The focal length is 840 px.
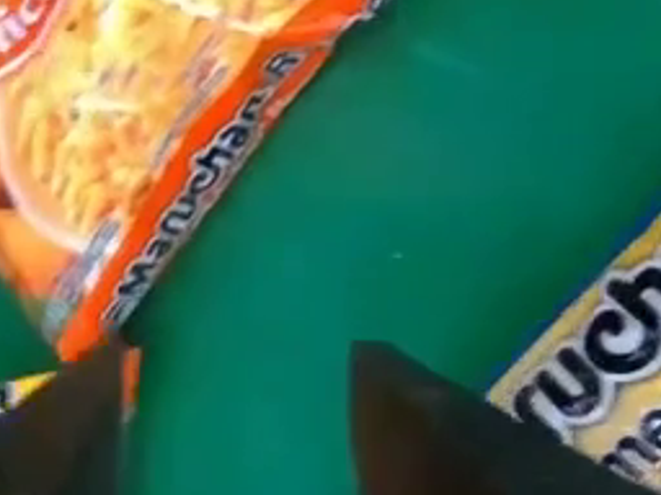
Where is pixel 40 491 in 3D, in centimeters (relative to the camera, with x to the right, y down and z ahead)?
(-2.3, 2.0, 6.5)

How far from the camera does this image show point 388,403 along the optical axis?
93 mm

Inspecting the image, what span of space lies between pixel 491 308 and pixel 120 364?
10.0cm

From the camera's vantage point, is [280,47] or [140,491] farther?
[140,491]

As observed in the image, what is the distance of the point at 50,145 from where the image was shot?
0.545 feet

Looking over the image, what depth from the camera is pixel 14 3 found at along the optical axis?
16.6cm

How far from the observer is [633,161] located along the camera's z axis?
0.558 feet

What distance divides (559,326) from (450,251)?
0.031m

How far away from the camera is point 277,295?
0.194 m

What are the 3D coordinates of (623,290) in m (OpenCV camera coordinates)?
(0.048, 0.007, 0.152)

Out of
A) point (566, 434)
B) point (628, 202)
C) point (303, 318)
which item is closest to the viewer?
point (566, 434)

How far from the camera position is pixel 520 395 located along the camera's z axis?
0.156 meters

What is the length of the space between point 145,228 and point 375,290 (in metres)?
0.051

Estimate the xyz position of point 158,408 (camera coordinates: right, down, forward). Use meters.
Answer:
(-0.042, 0.040, 0.205)

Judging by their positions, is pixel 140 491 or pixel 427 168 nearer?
pixel 427 168

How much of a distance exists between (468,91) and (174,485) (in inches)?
4.51

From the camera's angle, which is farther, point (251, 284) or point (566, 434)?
point (251, 284)

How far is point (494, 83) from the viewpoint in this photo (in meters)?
0.177

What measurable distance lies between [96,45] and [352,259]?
0.232ft

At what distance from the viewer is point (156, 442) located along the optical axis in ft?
0.674

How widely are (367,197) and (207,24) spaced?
51 millimetres

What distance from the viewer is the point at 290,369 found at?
0.635ft

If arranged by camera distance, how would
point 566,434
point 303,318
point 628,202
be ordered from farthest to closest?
point 303,318 > point 628,202 > point 566,434
